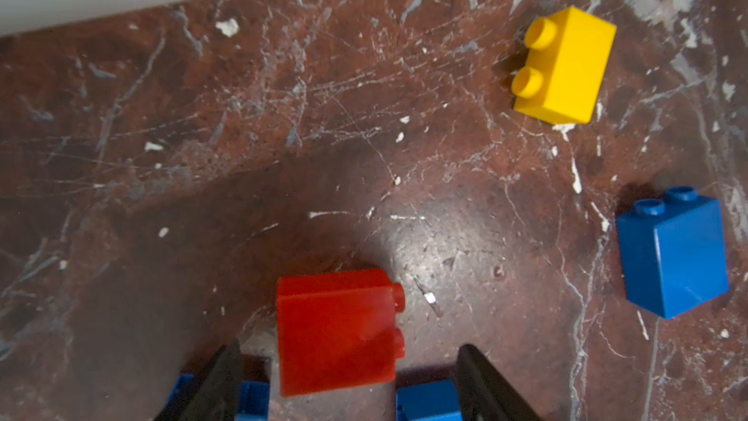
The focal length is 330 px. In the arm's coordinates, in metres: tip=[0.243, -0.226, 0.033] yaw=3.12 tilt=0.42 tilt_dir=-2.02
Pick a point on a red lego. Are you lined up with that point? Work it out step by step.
Red lego: pixel (338, 330)
Spot straight below the gripper: (338, 342)
Offset right in the picture ≈ 0.000 m
Offset up in the picture ≈ 0.004 m
Picture right, in the arm's axes = (cos(yaw), sin(yaw)) = (cos(3.12), sin(3.12)) = (-1.000, 0.022)
Picture up, in the arm's axes = (-sin(yaw), cos(yaw)) = (-0.022, -1.000)
Move = offset right × picture right + offset up × picture up = 0.000 × (-1.000, 0.022) + 0.004 × (-0.022, -1.000) = (0.000, -0.004) m
New position = tip + move = (0.243, -0.226) + (0.000, -0.004) = (0.243, -0.230) m
Length of the move = √(0.000² + (-0.004)²) = 0.004 m
Lined up (within 0.02 m)? 0.004 < 0.02, so yes
